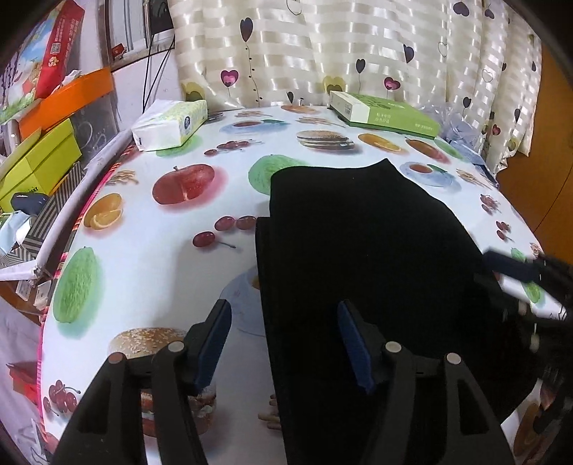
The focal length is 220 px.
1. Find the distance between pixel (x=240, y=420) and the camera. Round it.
That's 10 centimeters.
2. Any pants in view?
yep
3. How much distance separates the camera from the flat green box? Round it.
The flat green box sits about 34 centimeters away.
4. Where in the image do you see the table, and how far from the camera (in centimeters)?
(x=150, y=258), 17 centimeters
